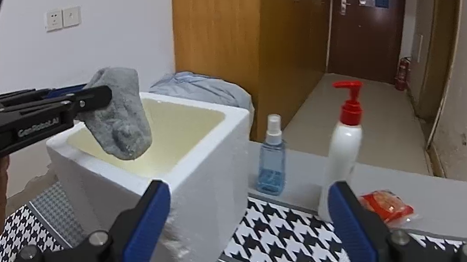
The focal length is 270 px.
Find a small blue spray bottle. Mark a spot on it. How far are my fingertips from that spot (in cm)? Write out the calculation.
Where the fingertips would meet: pixel (250, 187), depth ≈ 12.9 cm
Small blue spray bottle: pixel (272, 157), depth ≈ 39.0 cm
Ahead = object depth - fingertip depth = 39.0 - 12.9 = 26.1 cm
Right of the fingertips ≈ 3.5 cm
Down from the fingertips ≈ 2.9 cm
Distance = sqrt(ahead^2 + right^2 + down^2) = sqrt(26.1^2 + 3.5^2 + 2.9^2) = 26.5 cm
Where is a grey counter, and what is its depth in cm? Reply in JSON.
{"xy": [461, 201], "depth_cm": 34.7}
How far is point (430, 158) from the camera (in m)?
1.698
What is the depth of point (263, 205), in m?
0.388
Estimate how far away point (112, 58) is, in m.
1.206
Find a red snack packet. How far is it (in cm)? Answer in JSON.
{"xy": [386, 204], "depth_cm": 34.3}
